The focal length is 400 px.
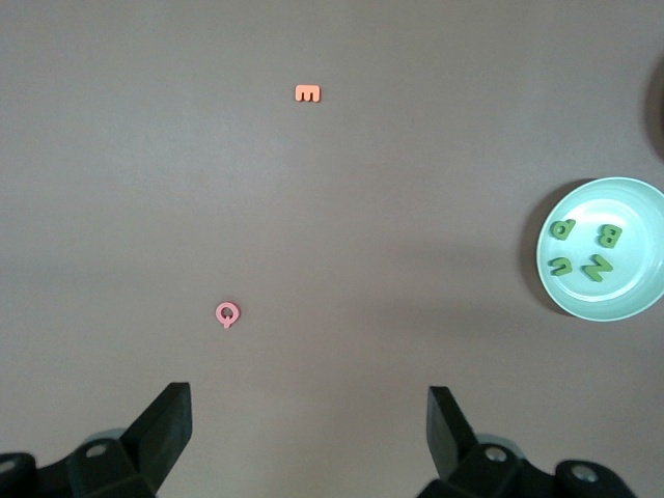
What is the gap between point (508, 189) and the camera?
0.558 metres

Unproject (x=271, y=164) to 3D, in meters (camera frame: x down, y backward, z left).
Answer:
(-0.123, -0.556, 0.089)

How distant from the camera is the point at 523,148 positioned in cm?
55.1

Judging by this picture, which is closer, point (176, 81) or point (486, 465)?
point (486, 465)

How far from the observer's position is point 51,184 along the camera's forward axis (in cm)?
56.2

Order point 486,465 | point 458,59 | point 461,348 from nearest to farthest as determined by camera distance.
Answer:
point 486,465 → point 458,59 → point 461,348

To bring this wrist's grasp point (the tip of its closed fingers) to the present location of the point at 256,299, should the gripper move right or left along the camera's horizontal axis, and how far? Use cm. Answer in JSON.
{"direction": "left", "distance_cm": 10.3}

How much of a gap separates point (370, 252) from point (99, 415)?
48.5cm

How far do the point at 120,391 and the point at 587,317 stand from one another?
2.270ft

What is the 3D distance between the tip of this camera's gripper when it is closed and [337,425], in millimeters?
490

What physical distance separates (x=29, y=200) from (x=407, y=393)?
24.15 inches

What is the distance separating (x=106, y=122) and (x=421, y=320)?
0.522 m

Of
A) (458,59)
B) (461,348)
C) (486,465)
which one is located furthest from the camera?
(461,348)

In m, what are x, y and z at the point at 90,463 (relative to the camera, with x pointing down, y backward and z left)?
(0.053, -0.101, 0.062)

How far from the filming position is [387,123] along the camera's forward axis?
1.795 ft

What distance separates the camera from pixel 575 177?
0.556m

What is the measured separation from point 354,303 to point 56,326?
44.3 cm

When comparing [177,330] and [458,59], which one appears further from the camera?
[177,330]

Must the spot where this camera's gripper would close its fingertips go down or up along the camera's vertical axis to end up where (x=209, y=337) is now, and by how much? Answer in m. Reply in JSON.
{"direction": "down", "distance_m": 0.062}

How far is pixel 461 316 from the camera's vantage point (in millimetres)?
585

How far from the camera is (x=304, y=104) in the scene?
544 mm

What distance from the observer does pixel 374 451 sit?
61.6 cm

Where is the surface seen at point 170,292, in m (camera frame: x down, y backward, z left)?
(0.056, -0.583, 0.239)

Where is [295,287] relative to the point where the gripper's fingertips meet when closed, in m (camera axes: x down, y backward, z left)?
(-0.013, -0.416, 0.047)

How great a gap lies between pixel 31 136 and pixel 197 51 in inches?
10.28

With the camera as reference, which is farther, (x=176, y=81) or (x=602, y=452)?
(x=602, y=452)

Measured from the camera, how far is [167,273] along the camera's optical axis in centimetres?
57.9
